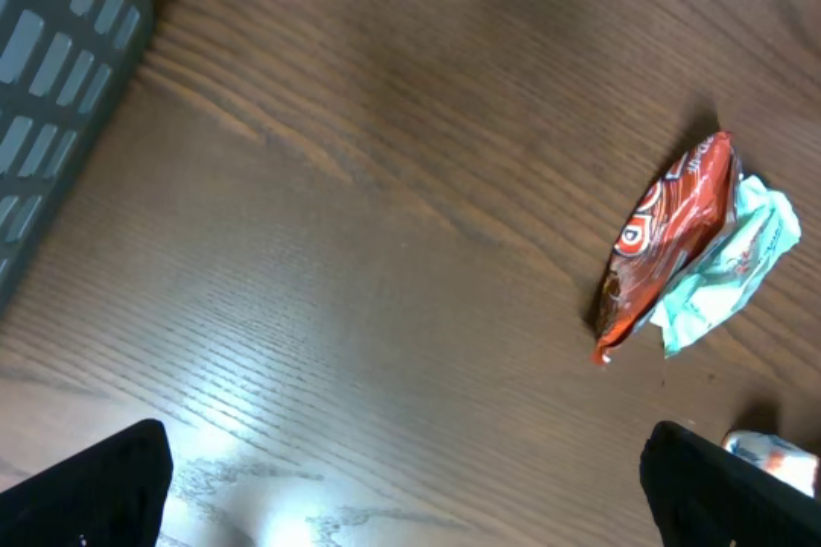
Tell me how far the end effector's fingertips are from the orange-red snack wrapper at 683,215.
28.8 cm
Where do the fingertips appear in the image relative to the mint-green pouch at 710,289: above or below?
below
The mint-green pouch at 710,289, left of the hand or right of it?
right
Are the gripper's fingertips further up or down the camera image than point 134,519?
up
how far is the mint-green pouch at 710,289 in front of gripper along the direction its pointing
19.6 cm
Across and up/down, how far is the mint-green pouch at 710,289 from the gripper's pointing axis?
right 18.8 cm and down 6.8 cm
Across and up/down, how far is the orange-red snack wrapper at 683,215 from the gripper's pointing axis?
right 17.6 cm and down 3.0 cm
